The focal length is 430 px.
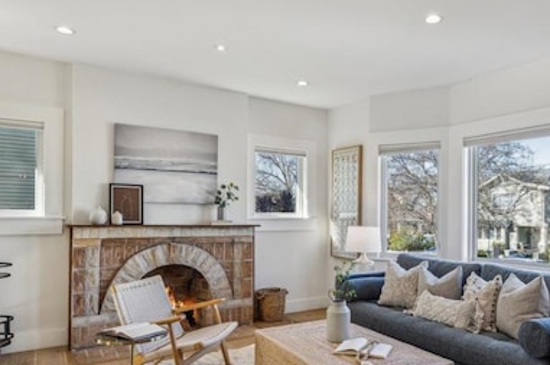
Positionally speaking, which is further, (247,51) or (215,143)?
(215,143)

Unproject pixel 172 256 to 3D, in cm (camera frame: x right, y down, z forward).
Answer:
(-105, 79, 476)

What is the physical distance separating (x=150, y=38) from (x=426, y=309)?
10.3 feet

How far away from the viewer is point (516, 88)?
4.00 metres

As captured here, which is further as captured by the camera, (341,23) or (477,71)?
(477,71)

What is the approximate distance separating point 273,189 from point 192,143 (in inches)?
46.7

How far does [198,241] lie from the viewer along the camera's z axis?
4921 mm

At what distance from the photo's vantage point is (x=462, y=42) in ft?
11.7

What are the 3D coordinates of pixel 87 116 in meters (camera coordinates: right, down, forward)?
(-1.79, -0.62, 4.70)

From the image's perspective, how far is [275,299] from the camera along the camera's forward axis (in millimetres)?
5156

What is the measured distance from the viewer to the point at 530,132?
383cm

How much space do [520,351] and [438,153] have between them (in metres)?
2.77

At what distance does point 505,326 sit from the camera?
269cm

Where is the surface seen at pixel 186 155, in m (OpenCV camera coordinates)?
(-0.94, -0.28, 5.09)

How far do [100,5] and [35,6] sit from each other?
1.53 ft

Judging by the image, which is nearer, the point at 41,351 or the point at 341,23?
the point at 341,23

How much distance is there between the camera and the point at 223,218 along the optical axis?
518 centimetres

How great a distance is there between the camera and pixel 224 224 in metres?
5.01

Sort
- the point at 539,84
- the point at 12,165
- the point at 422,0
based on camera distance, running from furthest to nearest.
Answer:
the point at 12,165 → the point at 539,84 → the point at 422,0

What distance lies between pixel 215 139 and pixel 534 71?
11.2ft

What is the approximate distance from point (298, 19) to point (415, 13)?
85cm

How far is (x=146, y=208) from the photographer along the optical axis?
16.0 ft

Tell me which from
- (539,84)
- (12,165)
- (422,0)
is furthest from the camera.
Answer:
(12,165)
